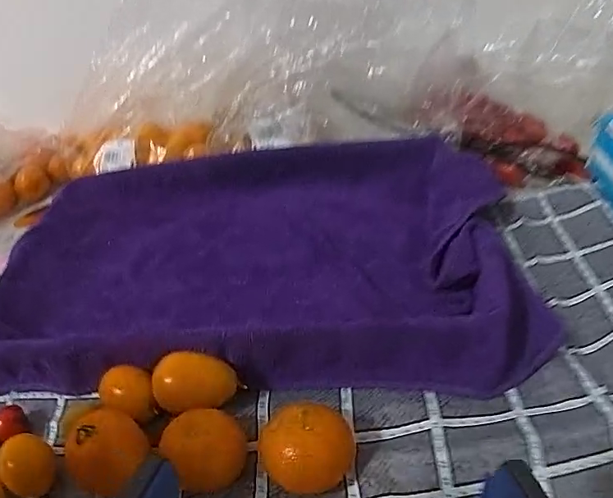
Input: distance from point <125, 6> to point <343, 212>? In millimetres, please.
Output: Around 285 millimetres, point to point.
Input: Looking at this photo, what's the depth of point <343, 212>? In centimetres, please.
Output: 37.6 centimetres or so.
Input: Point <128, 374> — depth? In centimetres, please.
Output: It's 24.4 centimetres away.
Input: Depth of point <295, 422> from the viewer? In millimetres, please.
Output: The camera is 209 millimetres from point <295, 422>.
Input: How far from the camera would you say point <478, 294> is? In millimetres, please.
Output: Point <478, 294> sits about 259 millimetres away.
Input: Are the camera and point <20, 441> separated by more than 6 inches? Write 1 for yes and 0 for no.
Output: 1
